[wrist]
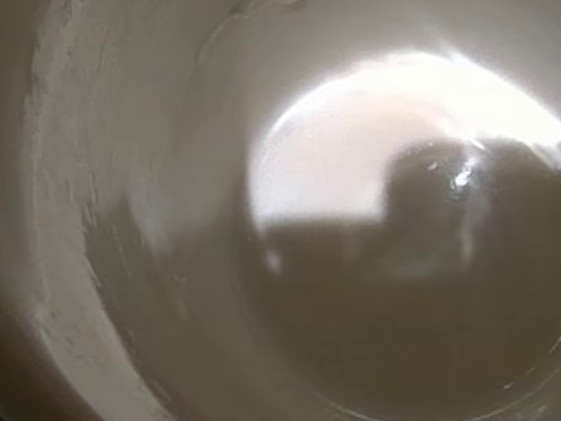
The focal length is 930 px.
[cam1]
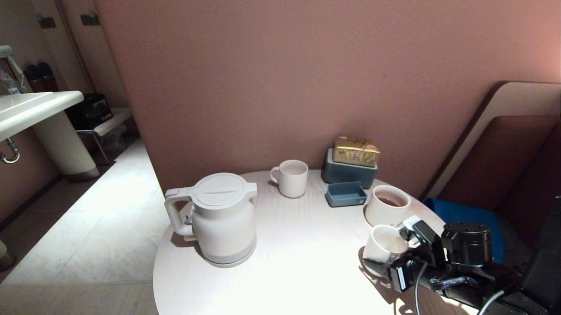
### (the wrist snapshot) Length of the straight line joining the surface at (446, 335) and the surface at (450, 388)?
Approx. 0.8cm.

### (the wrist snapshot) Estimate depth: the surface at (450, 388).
Approx. 13.6cm.

